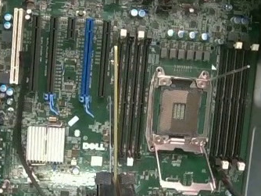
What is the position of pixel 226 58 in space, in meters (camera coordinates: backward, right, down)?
(-0.384, 0.114, -0.048)

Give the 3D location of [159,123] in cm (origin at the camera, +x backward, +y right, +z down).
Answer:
(-37.9, 3.3, 3.1)

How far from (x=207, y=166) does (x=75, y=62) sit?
0.206m

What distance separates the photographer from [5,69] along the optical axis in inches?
13.61

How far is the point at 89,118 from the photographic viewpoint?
368 millimetres

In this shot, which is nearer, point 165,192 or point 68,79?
point 68,79

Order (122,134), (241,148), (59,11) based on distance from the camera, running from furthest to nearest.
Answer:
(241,148) > (122,134) > (59,11)

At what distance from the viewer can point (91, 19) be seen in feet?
1.139

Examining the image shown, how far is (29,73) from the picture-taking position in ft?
1.135

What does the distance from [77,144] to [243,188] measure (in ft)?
0.706

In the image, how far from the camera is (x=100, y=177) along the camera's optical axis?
0.156 metres

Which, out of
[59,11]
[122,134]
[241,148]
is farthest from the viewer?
[241,148]

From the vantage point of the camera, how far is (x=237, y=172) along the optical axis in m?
0.402

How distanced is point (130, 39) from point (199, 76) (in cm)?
9.6

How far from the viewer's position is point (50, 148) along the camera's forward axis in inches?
14.10

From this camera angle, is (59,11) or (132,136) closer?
(59,11)

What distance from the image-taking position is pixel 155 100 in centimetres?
37.7

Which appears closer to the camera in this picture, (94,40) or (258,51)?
(94,40)

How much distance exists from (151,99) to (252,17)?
0.158m

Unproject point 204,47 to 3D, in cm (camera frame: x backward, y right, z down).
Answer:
(-38.0, 8.8, -6.1)

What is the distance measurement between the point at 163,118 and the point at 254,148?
4.54 inches

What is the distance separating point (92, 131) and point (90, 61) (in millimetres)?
84

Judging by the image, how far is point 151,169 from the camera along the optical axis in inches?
15.18
